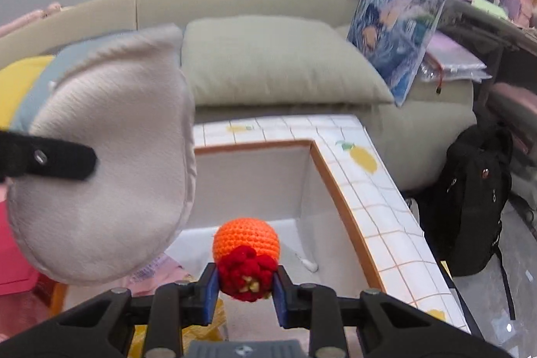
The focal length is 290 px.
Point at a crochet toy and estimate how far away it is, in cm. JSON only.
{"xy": [246, 251], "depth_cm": 13.3}
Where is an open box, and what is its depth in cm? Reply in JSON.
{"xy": [343, 213], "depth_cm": 21.4}
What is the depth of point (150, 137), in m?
0.132
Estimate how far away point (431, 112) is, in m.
0.609
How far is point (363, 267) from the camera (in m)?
0.185
